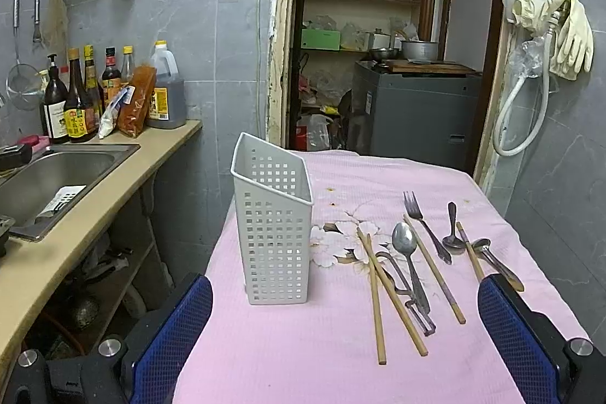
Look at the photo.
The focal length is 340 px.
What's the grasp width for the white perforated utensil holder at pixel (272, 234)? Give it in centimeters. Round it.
About 7 cm, judging by the image.
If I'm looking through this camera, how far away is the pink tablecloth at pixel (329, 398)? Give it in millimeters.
Depth: 262 mm.
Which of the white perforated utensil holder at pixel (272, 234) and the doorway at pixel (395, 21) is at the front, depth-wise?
Going with the white perforated utensil holder.
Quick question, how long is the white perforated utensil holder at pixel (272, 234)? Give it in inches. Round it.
About 8 in.
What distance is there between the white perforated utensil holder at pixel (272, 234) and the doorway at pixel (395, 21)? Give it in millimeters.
My estimate is 2053 mm.
